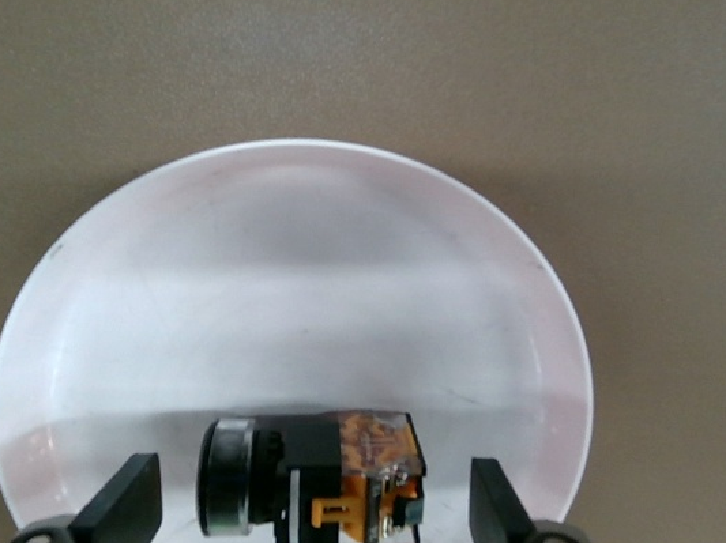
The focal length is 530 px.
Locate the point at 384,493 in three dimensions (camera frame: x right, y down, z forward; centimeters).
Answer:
(0.6, 6.5, 15.4)

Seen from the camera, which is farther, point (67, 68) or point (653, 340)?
point (653, 340)

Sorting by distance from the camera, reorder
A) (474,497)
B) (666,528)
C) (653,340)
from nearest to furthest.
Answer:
(474,497), (653,340), (666,528)

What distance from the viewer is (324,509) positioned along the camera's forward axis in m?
0.15

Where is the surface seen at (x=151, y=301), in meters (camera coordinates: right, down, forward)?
(-0.066, 0.009, 0.164)

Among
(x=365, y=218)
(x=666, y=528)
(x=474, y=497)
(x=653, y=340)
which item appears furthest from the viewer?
(x=666, y=528)

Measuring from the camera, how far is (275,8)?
0.15 meters

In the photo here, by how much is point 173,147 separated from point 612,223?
14.1cm

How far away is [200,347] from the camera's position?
6.70 inches

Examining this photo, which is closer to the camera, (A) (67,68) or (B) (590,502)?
(A) (67,68)

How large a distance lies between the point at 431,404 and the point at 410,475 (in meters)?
0.03

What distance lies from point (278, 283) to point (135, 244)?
0.145 ft

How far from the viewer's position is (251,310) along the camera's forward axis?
0.554 ft

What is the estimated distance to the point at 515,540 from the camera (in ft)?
0.37

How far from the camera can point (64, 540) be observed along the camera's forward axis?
0.11 meters

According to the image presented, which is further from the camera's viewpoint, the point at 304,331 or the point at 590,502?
the point at 590,502

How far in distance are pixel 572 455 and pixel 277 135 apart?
140mm

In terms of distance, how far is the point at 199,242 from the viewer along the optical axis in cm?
16.1

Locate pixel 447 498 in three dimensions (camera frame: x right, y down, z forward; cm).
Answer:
(3.1, 8.4, 19.3)

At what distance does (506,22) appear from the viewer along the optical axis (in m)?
0.16

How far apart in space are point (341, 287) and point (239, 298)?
0.107 feet

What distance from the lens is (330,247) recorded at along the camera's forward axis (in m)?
0.17

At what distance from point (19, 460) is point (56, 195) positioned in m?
0.08
